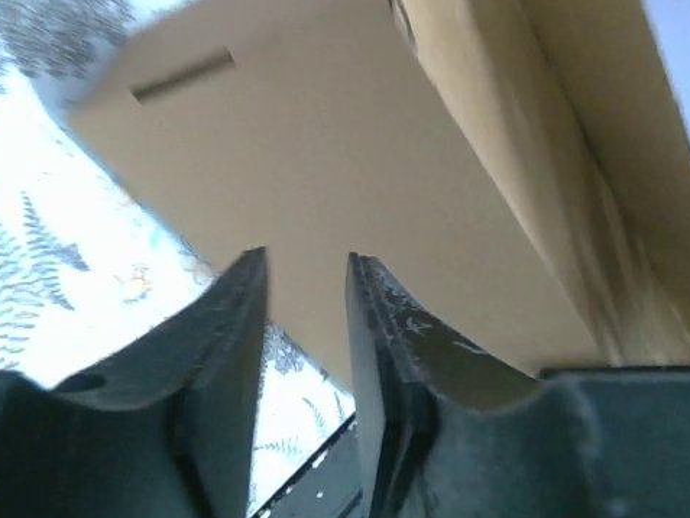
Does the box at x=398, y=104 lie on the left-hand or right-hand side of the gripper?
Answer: right
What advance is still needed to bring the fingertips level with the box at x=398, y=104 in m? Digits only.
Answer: 0.051
